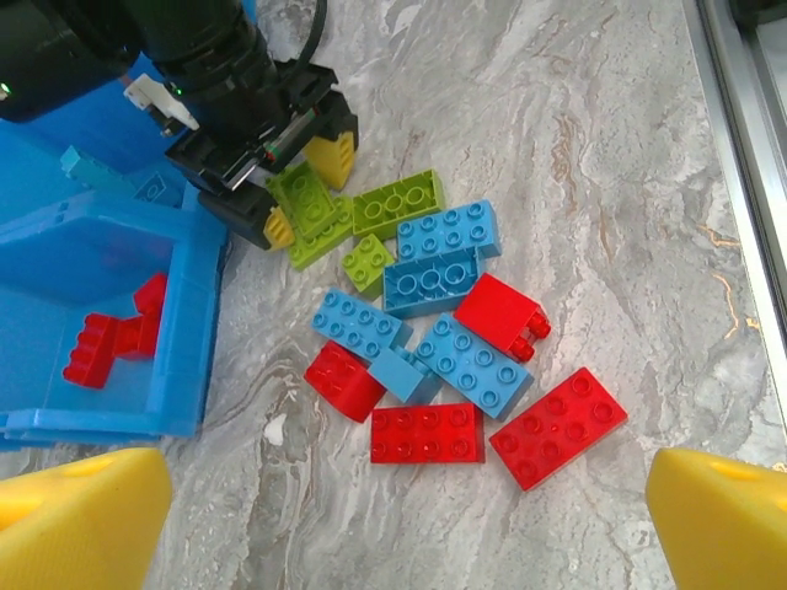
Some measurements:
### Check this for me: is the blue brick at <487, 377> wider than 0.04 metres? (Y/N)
N.

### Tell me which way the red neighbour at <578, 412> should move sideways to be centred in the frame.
Left.

